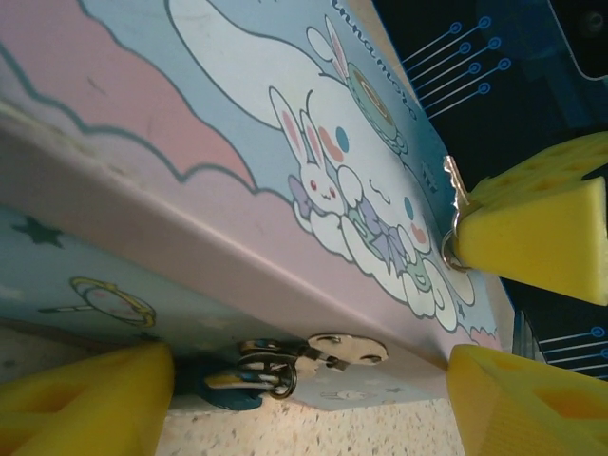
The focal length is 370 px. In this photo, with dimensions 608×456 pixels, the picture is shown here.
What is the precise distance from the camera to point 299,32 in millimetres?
92

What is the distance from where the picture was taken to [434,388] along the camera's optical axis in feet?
0.355

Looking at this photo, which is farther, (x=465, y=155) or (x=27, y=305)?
(x=465, y=155)

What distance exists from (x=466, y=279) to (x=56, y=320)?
12.2 centimetres

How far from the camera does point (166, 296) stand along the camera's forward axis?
6.8 centimetres

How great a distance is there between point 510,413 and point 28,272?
89 millimetres

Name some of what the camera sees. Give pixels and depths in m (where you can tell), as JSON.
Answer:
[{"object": "metal hasp", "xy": [347, 350], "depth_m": 0.081}, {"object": "tiny blue padlock", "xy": [228, 382], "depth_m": 0.092}, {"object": "key", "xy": [454, 185]}, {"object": "pale blue cartoon tin", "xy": [284, 123], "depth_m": 0.072}]

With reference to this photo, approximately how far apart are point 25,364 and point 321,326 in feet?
0.234

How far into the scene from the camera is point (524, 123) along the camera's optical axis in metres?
0.578

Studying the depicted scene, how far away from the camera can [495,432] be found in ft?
0.234

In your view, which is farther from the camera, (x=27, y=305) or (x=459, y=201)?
(x=459, y=201)

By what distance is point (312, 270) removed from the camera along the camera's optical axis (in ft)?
0.206

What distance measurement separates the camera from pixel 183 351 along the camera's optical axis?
0.310 ft

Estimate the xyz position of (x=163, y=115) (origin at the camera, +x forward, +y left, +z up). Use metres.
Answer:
(0.050, 0.019, 0.015)

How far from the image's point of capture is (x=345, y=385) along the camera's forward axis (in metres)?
0.114

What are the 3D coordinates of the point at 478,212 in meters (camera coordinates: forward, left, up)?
(0.115, -0.054, 0.005)

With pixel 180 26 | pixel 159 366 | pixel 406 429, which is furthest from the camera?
pixel 406 429
